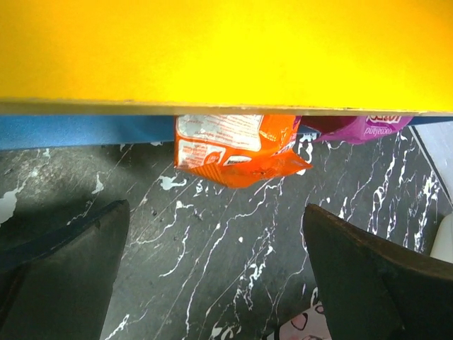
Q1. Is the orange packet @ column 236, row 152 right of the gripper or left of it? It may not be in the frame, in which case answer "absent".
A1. right

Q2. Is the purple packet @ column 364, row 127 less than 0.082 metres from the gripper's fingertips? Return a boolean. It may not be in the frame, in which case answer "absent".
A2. false

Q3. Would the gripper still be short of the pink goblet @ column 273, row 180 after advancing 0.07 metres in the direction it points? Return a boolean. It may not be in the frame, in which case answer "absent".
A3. absent

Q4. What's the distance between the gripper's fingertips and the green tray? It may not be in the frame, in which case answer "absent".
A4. absent

